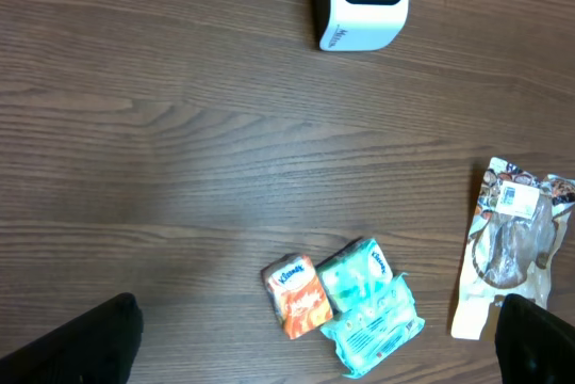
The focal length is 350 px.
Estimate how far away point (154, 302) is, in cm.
34.2
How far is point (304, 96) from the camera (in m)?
0.40
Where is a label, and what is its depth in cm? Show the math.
Position in the image: (519, 196)
Endpoints: (514, 215), (521, 185)
Span in the image = √((521 - 514)² + (215 - 185)²) = 31 px
Physical span ≈ 4.1 cm
Distance from the camera = focal length × physical span / span in the image = 350 × 4.1 / 31 = 46.3 cm
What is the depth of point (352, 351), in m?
0.36
